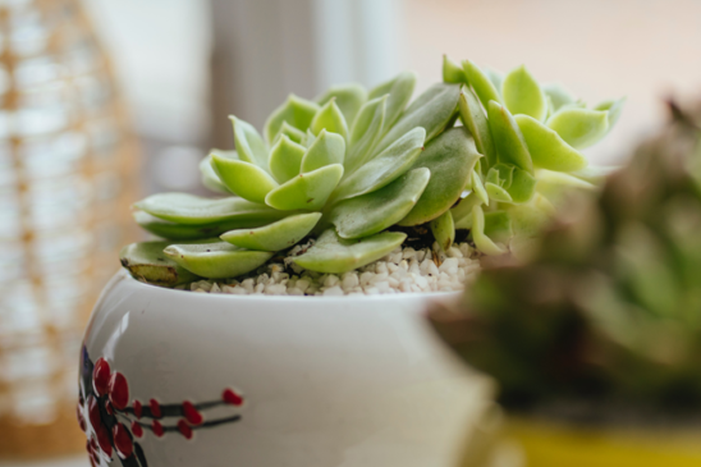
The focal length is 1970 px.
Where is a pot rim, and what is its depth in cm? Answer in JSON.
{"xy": [278, 297], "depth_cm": 39.7}
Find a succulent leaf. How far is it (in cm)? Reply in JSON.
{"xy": [205, 210], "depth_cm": 42.8}
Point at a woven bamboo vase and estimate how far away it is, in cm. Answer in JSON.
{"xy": [4, 134], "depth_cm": 64.3}
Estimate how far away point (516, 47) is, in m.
0.764
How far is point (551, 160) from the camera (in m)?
0.426
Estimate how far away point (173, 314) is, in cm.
40.2
